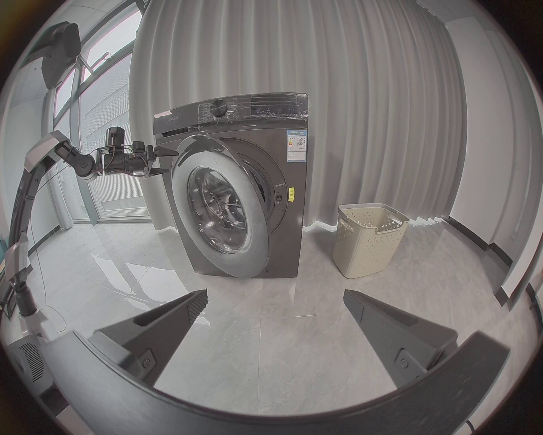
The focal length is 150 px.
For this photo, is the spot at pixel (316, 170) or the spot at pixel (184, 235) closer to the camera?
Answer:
spot at pixel (184, 235)
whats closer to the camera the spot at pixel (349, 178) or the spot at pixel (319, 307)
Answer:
spot at pixel (319, 307)
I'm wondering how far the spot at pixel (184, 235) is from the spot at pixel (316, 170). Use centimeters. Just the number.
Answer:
95.2
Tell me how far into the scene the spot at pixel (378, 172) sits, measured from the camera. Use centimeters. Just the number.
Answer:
101.5
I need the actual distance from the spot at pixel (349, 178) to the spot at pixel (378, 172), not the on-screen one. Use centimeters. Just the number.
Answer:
27.3
